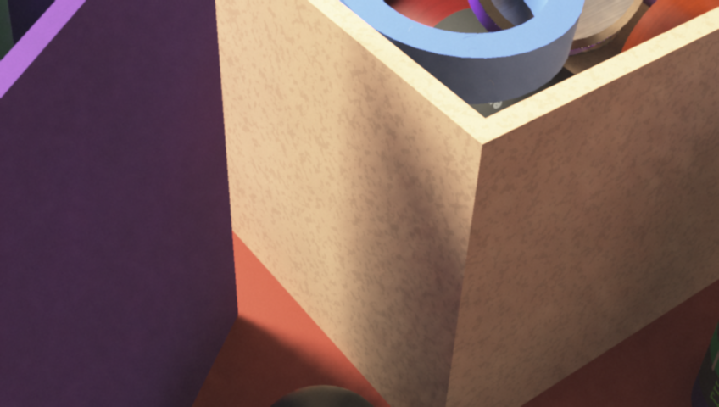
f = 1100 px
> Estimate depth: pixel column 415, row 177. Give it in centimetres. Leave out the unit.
37.2
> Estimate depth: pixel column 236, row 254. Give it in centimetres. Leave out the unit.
52.8
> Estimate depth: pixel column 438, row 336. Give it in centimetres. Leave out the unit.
40.5
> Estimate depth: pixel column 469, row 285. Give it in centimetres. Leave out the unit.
37.8
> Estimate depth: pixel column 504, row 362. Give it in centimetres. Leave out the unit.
43.3
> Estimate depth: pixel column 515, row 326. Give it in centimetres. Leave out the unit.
42.0
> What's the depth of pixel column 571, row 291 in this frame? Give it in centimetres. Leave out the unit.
43.2
